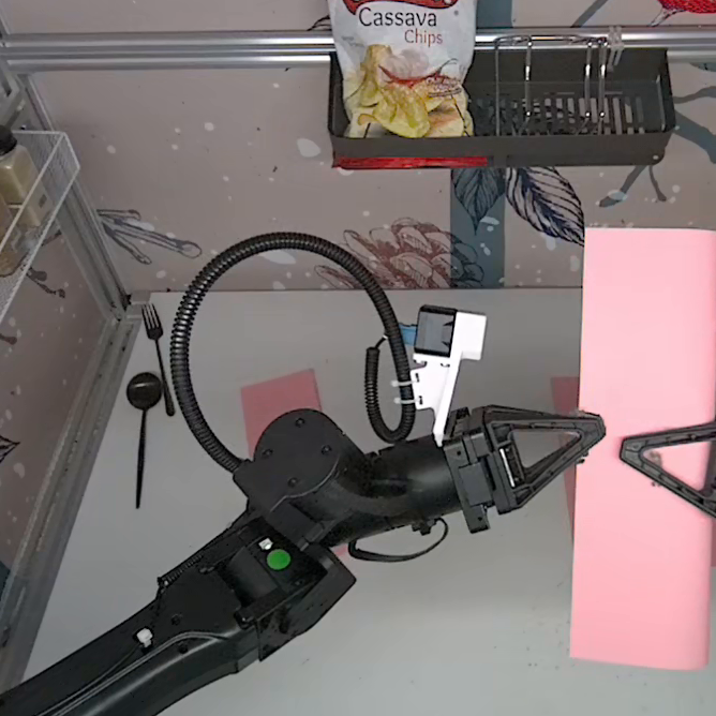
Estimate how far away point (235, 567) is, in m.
0.521
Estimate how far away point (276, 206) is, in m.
1.171
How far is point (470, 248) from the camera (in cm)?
123.0
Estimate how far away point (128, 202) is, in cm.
114.9
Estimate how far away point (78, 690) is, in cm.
43.9
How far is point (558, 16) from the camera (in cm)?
96.3
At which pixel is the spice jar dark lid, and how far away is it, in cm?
(8, 166), 81.6 cm
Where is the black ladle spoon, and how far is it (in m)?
(145, 390), 1.102 m
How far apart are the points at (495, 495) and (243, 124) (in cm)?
75.7
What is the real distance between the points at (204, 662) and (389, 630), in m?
0.461
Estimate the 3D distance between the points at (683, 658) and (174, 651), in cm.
33.7
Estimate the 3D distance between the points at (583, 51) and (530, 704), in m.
0.749
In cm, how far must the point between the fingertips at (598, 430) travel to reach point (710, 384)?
8.1
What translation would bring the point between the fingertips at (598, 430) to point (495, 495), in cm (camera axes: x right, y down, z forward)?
-7.1, 4.2, -1.4
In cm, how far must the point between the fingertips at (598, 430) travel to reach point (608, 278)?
10.5
